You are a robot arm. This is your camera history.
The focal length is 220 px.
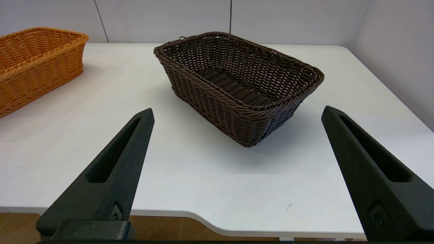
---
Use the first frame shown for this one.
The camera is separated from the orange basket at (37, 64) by 41.7 cm.
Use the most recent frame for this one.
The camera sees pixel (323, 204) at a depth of 26.4 cm.
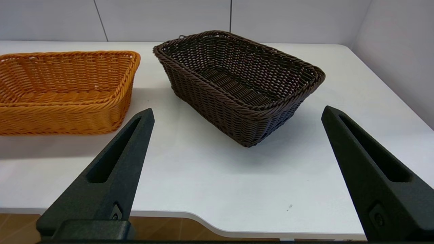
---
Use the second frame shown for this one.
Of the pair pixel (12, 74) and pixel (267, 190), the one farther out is pixel (12, 74).
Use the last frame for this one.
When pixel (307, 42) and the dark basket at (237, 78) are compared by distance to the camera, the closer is the dark basket at (237, 78).
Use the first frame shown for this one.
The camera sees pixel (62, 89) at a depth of 48.7 cm.
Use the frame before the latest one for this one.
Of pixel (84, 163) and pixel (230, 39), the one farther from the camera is pixel (230, 39).
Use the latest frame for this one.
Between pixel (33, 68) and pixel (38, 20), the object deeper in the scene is pixel (38, 20).
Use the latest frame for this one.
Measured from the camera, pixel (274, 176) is 29.6 cm away.
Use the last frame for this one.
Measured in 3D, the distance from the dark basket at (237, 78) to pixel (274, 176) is 25.7 cm.
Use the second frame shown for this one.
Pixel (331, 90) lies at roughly 47.3 cm from the camera.
